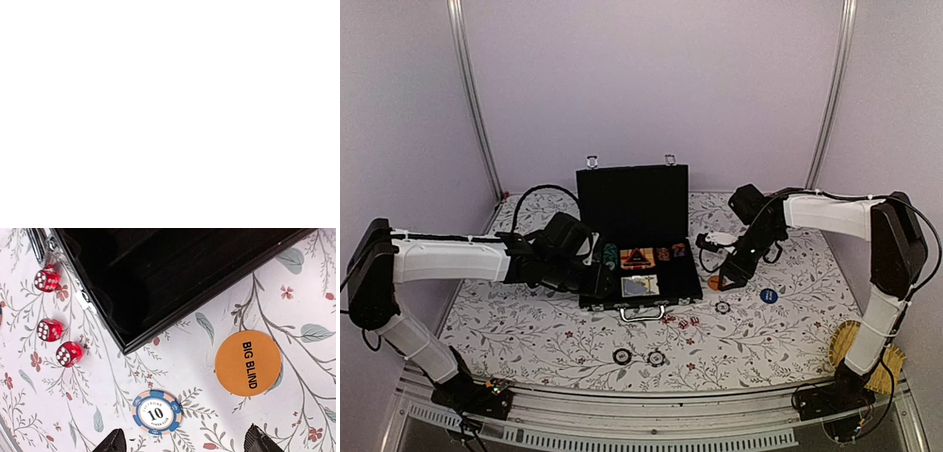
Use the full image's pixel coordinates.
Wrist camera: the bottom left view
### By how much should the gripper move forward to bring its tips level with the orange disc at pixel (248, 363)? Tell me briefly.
Around 2 inches forward.

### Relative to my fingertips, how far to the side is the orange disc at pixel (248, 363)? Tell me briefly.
Probably 2 inches to the right.

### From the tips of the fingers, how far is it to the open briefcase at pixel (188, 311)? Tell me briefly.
Looks like 3 inches.

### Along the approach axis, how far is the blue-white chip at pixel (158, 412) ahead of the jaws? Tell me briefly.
2 inches from the fingertips.

